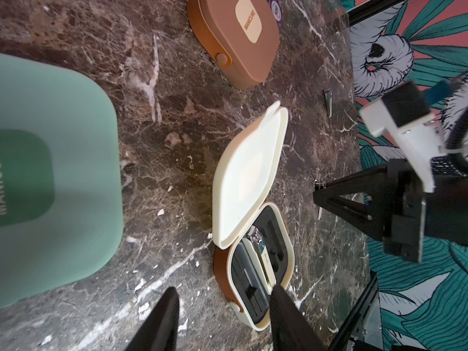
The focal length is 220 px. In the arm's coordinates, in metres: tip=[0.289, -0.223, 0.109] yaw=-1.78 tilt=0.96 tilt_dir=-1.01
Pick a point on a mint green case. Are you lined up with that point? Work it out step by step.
Mint green case: pixel (17, 153)
Spot straight below the gripper: (131, 260)
Gap right in the picture: about -0.068 m
Gap up in the picture: about 0.059 m
Picture right, in the arm's axes = (cos(yaw), sin(yaw)) = (cos(-1.78), sin(-1.78)) = (-0.208, -0.978)
Picture up, in the arm's axes = (-sin(yaw), cos(yaw)) = (0.978, -0.208)
Move = gap right * picture right + gap up * picture up = -0.068 * (-0.208, -0.978) + 0.059 * (0.978, -0.208) = (0.072, 0.054) m
Target = tip + move = (0.289, -0.223) + (0.072, 0.054) = (0.361, -0.169) m
Length of the move = sqrt(0.072^2 + 0.054^2) = 0.090 m
Lined up (within 0.02 m)? 0.090 >= 0.02, so no
